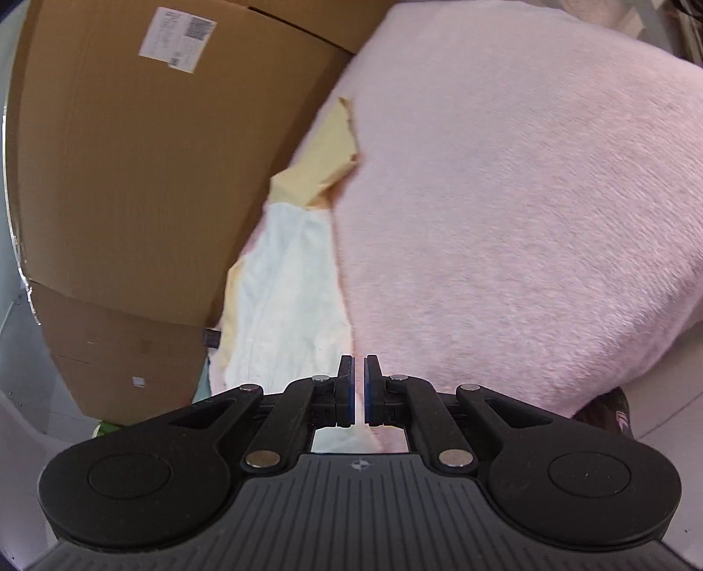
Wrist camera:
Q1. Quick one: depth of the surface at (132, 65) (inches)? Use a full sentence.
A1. The depth of the surface at (132, 65) is 9.9 inches.

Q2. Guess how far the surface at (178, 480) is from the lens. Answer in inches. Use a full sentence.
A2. In this image, the depth of the surface at (178, 480) is roughly 1.9 inches.

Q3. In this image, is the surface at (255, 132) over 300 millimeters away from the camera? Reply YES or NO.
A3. YES

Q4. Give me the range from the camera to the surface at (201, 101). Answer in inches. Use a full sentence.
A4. The camera sees the surface at (201, 101) at a depth of 13.0 inches.

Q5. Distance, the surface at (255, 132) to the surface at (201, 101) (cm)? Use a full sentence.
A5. A straight line from the surface at (255, 132) to the surface at (201, 101) would be 8.9 centimeters long.

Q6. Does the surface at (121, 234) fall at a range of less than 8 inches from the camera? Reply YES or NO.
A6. NO

